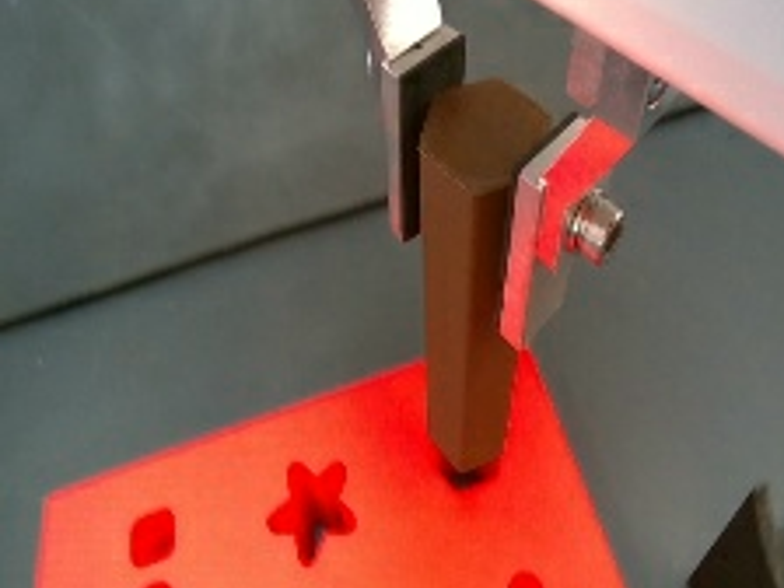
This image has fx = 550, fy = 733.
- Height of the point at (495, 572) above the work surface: 5 centimetres
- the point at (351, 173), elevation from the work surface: 2 centimetres
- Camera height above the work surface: 27 centimetres
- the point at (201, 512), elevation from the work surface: 5 centimetres
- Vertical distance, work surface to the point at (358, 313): 0 centimetres
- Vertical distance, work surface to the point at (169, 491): 5 centimetres
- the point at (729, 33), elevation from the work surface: 23 centimetres
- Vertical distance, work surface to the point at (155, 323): 0 centimetres
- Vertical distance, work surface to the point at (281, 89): 6 centimetres
